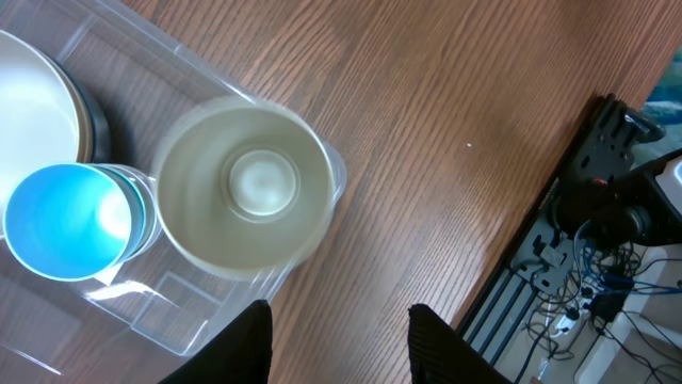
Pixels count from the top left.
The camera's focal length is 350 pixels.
Question: Compute the depth of the light blue cup at (75, 212) in camera coordinates. Round it.
Answer: ~10 in

Question: Do you need to move left to be aligned with the light blue cup at (75, 212)?
Answer: yes

